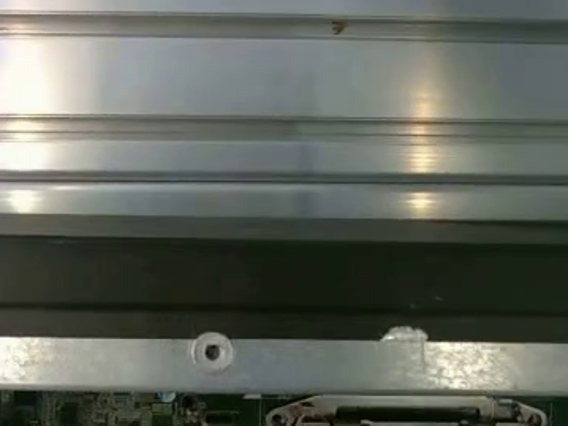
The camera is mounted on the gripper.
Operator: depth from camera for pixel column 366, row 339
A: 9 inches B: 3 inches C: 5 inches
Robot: B
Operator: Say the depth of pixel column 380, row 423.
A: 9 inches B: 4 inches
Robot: A
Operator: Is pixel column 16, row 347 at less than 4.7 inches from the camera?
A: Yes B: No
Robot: A
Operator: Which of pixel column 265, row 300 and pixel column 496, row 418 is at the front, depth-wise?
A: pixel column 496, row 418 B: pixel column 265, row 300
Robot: B
